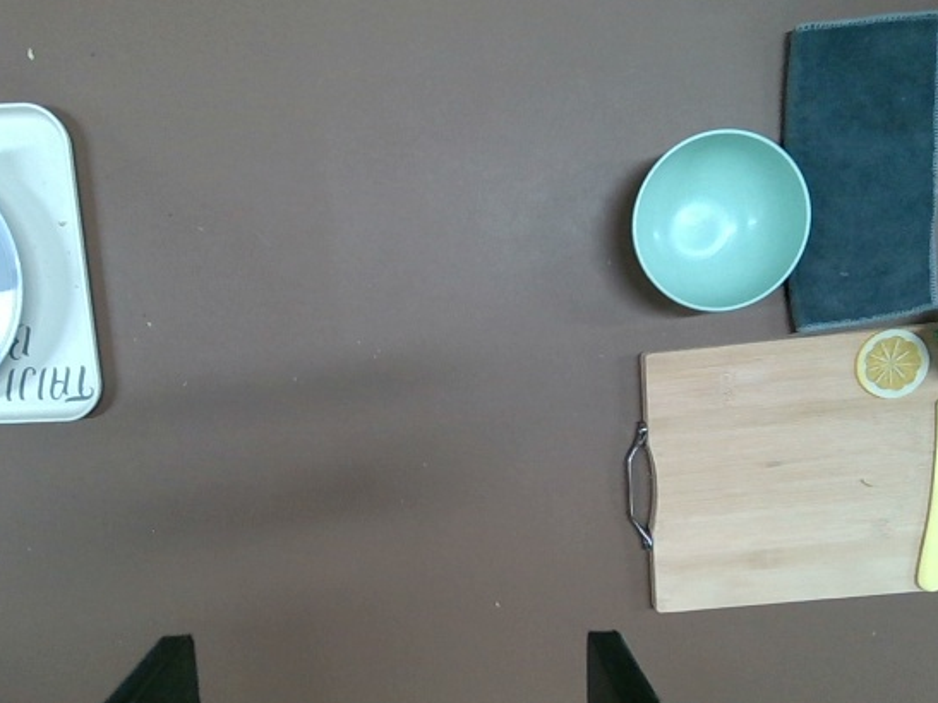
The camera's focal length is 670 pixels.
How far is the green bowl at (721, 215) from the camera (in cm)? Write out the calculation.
Physical size ~ 13.2 cm
Edges: (721, 131), (721, 309)
Size in pixels = 309 - 131 = 178 px
Distance = focal length * physical size / size in pixels = 670 * 13.2 / 178 = 49.7 cm
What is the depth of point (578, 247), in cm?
55.3
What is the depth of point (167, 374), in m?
0.583
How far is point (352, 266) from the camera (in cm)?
56.1
